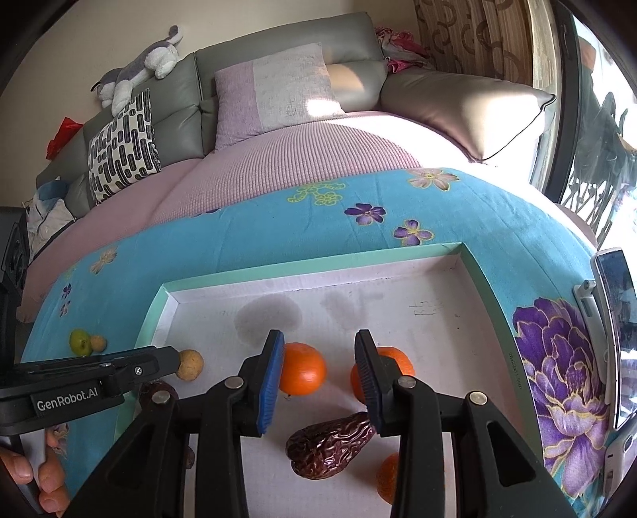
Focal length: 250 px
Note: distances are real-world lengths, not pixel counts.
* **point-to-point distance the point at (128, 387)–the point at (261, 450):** 92 mm
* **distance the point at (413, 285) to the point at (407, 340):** 52 mm
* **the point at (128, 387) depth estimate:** 87 mm
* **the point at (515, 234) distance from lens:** 205 mm
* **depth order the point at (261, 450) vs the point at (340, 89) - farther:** the point at (340, 89)
